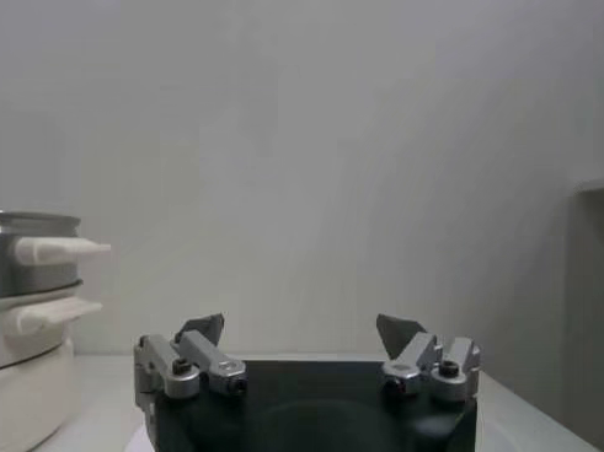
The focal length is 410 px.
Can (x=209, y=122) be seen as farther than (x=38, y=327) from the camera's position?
Yes

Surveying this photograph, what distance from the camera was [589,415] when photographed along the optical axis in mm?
715

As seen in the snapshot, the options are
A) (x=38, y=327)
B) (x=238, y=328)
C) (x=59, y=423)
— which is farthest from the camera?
(x=238, y=328)

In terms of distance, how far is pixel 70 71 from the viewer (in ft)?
2.256

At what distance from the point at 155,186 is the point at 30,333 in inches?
15.74

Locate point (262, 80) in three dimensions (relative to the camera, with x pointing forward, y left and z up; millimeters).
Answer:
(695, 68, 248)

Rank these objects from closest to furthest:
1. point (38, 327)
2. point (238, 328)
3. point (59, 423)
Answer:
point (38, 327) < point (59, 423) < point (238, 328)

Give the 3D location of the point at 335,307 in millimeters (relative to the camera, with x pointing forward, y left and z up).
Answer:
(691, -55, -138)

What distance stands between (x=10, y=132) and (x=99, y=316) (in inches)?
14.00

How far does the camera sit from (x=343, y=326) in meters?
0.690

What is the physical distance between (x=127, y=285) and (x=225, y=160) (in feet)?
0.888

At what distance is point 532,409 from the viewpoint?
0.467 meters

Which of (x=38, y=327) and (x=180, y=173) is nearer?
(x=38, y=327)

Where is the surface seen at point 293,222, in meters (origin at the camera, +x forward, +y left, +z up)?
(0.692, 0.016, 0.005)

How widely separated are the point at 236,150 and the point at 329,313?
31.8 centimetres

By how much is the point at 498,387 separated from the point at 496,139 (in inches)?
15.97

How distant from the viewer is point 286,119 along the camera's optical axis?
696mm

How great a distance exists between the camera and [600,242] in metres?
0.722

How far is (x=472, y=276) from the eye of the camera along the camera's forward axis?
0.707 meters

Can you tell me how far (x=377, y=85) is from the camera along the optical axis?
702mm

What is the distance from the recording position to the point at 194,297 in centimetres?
67.9

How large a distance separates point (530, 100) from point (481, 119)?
3.62 inches
